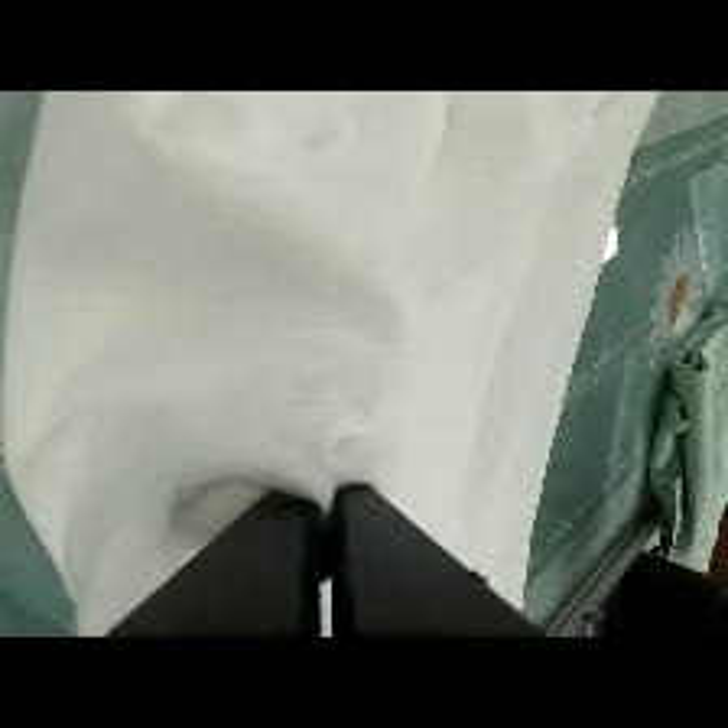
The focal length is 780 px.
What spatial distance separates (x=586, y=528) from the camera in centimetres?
56.2

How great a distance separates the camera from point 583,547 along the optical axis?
0.567m

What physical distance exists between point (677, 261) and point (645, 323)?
5.8 centimetres

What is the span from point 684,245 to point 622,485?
0.609ft

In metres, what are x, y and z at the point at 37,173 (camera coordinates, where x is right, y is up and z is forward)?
(-0.071, 0.048, 0.184)

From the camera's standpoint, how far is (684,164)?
530 millimetres

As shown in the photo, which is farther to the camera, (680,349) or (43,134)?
(680,349)

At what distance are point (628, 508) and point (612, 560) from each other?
0.043m

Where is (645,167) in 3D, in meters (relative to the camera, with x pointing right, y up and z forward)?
(0.189, 0.130, 0.483)

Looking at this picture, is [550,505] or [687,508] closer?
[550,505]

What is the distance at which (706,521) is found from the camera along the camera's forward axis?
70.4cm

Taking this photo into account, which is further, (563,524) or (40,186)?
(563,524)

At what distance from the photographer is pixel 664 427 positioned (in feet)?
2.075

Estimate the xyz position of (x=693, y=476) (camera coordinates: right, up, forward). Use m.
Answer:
(0.303, -0.085, 0.667)

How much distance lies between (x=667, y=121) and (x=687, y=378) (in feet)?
0.714

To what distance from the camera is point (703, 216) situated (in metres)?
0.589

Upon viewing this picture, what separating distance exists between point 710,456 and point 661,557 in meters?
0.098

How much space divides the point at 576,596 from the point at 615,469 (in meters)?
0.098

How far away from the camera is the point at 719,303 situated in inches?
26.47

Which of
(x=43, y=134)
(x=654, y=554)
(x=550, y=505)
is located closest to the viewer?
(x=43, y=134)

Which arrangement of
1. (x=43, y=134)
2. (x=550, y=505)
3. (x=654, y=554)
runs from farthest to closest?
1. (x=654, y=554)
2. (x=550, y=505)
3. (x=43, y=134)

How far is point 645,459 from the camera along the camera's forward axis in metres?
0.626

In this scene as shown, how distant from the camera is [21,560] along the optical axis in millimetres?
211
